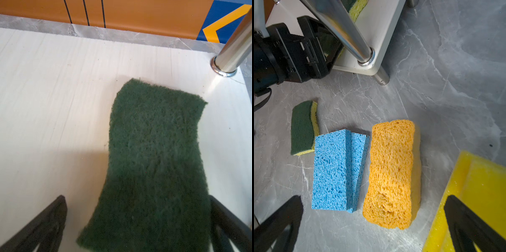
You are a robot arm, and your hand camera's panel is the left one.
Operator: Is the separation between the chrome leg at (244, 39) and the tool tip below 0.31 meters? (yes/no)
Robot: yes
